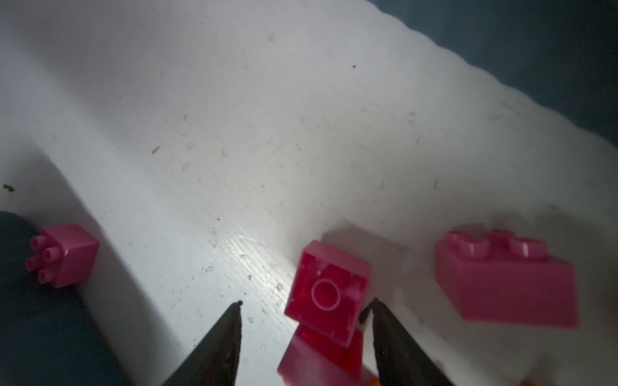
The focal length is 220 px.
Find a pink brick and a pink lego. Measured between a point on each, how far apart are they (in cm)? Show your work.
Pink brick: at (331, 280), depth ≈ 9.6 cm
Pink lego: at (65, 248), depth ≈ 15.2 cm
Offset across the image ≈ 18.0 cm
Depth offset = 15.2 - 9.6 = 5.6 cm
Distance = √(offset across the image² + depth offset²) = √(18.0² + 5.6²) = 18.9 cm
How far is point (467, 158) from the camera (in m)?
0.101
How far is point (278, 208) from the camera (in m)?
0.127
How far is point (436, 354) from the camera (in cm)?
10.6
